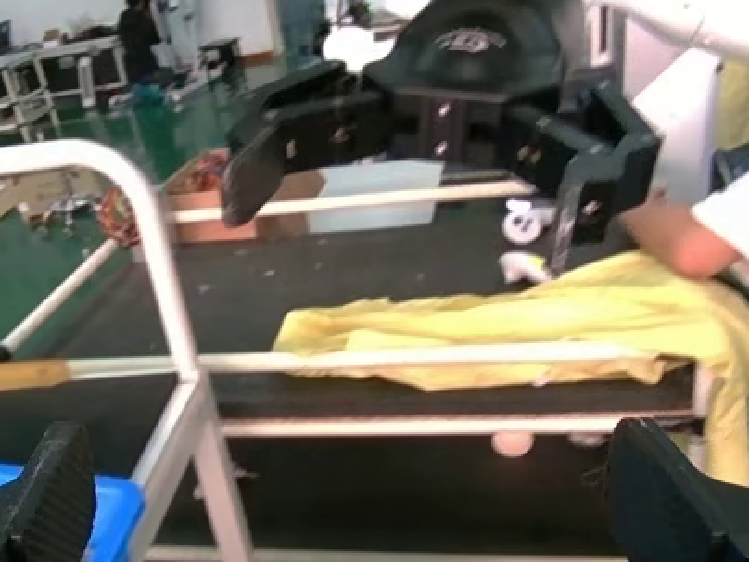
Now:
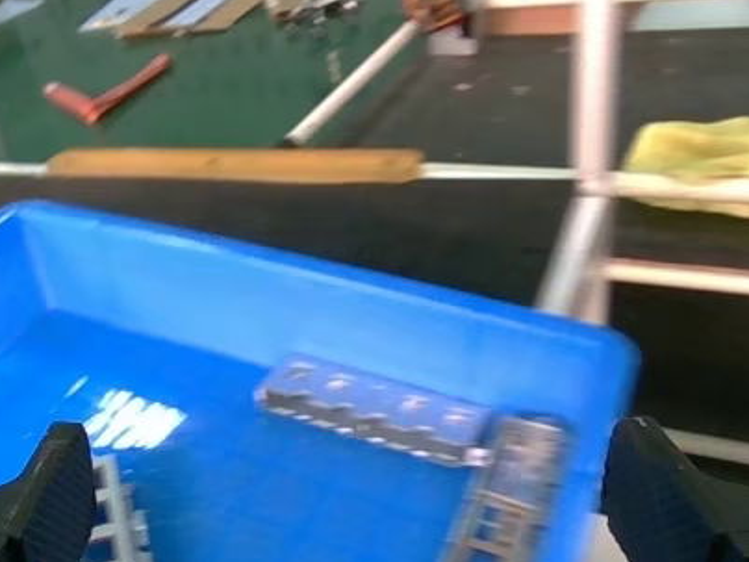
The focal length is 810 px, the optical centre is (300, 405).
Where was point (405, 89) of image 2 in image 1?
[111, 293]
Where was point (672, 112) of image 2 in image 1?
[313, 299]
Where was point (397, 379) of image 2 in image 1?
hidden
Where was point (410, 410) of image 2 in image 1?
hidden
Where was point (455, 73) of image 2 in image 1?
hidden
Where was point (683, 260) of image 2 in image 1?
[319, 415]
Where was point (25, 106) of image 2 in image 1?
out of view
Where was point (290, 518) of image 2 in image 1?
out of view
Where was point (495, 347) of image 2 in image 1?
hidden
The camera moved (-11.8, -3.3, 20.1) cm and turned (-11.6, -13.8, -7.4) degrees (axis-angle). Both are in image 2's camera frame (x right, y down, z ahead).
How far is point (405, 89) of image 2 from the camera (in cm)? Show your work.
Match in image 1: (111, 293)
Lens distortion: small
Corrected for the turn = (111, 293) rotated by (11.6, 13.8, 7.4) degrees = (332, 112)
Disparity in x = 332 - 405 = -73 px
Pixels from centre = 332 - 300 = 32 px
Depth = (focal length * move right - pixels from centre * move ahead) / disparity = (810 * (-11.8) - 32 * 20.1) / (-73) = (-9558 - 643.2) / (-73) = -10201.2 / (-73) = 139.7 cm
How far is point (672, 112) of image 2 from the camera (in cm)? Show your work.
Match in image 1: (313, 299)
Lens distortion: small
Corrected for the turn = (313, 299) rotated by (11.6, 13.8, 7.4) degrees = (545, 134)
Disparity in x = 545 - 672 = -127 px
Pixels from centre = 545 - 300 = 245 px
Depth = (focal length * move right - pixels from centre * move ahead) / disparity = (810 * (-11.8) - 245 * 20.1) / (-127) = (-9558 - 4924.5) / (-127) = -14482.5 / (-127) = 114.0 cm
